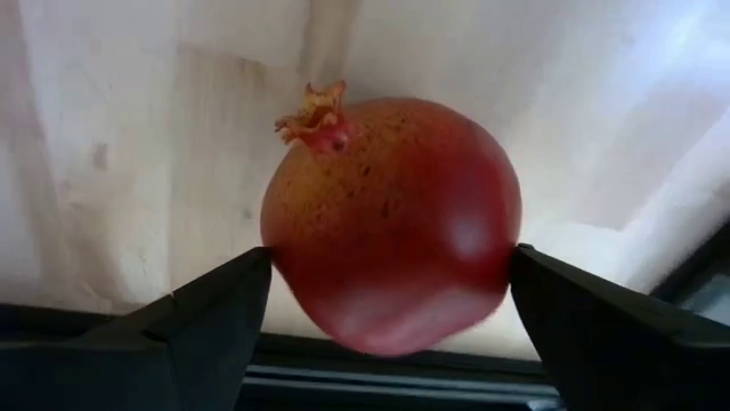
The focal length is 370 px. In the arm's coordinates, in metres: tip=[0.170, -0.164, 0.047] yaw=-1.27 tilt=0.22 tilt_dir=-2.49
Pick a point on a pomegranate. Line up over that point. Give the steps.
Pomegranate: at (391, 223)
Where the gripper would land: (398, 266)
Offset right in the image ≈ -0.004 m
Offset up in the image ≈ 0.021 m
Image right, in the arm's axes = (cos(yaw), sin(yaw)) = (cos(-1.27), sin(-1.27)) = (0.296, -0.955)
Image up, in the arm's axes = (-sin(yaw), cos(yaw)) = (0.955, 0.296)
Move = offset right × image right + offset up × image up = -0.004 × (0.296, -0.955) + 0.021 × (0.955, 0.296) = (0.019, 0.010) m
Goal = tip + move = (0.170, -0.164) + (0.019, 0.010) = (0.189, -0.154) m
Length of the move = √(0.019² + 0.010²) = 0.021 m
Lined up before moving (within 0.02 m)? 0.021 ≥ 0.02, so no
